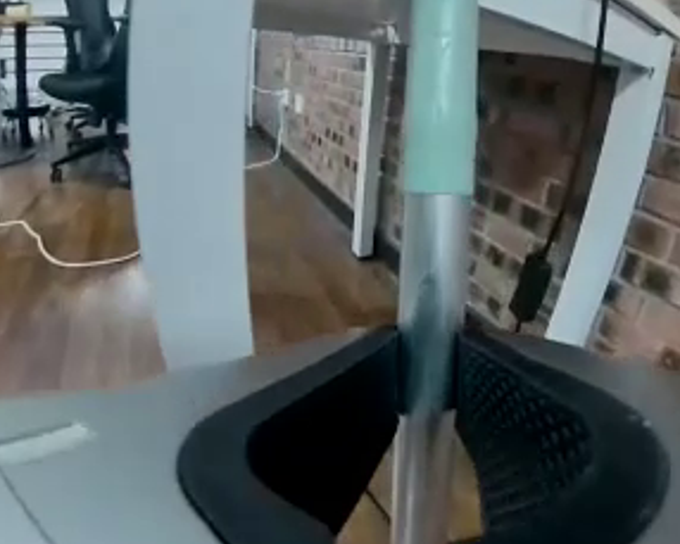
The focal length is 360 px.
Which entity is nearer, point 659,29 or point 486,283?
point 659,29

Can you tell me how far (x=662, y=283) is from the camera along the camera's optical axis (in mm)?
424

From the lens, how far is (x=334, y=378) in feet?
0.29

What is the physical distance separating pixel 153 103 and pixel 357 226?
1.04 meters

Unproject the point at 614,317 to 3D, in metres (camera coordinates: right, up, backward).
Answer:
(0.452, -0.108, -0.516)

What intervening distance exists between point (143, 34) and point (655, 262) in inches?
25.32

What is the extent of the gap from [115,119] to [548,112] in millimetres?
1918

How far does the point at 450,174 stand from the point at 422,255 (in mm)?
24

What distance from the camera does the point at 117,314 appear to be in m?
0.91

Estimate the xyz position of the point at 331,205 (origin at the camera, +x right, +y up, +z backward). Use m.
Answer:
(-0.039, 0.270, -1.486)

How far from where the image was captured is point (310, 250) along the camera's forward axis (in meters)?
1.24

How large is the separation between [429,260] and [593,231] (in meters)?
0.46

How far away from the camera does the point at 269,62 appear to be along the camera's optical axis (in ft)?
6.87

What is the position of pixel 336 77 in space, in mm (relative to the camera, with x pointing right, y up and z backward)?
(-41, 736, -1248)

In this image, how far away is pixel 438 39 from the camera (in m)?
0.08

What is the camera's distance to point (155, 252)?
0.563ft

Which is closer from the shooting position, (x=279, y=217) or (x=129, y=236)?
(x=129, y=236)

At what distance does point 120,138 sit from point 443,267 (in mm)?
2052

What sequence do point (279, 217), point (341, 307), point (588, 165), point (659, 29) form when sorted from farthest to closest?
1. point (279, 217)
2. point (341, 307)
3. point (588, 165)
4. point (659, 29)

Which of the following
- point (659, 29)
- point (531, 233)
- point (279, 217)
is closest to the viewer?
point (659, 29)

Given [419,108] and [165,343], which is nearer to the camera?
[419,108]

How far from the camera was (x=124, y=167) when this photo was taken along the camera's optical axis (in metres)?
1.66

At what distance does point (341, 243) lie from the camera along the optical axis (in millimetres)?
1288
